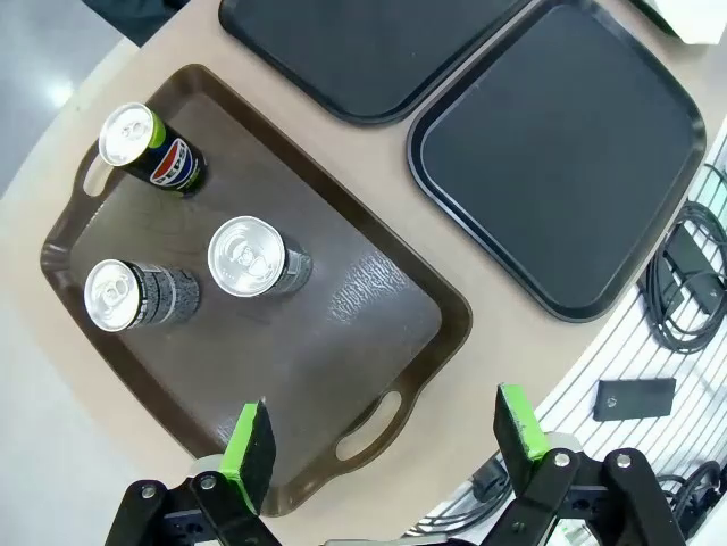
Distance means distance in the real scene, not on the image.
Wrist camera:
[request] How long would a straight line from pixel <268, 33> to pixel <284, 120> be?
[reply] I'd say 4.2 inches.
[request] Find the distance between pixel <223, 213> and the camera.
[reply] Close to 14.8 inches.
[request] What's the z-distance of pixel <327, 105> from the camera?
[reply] That's 14.7 inches.
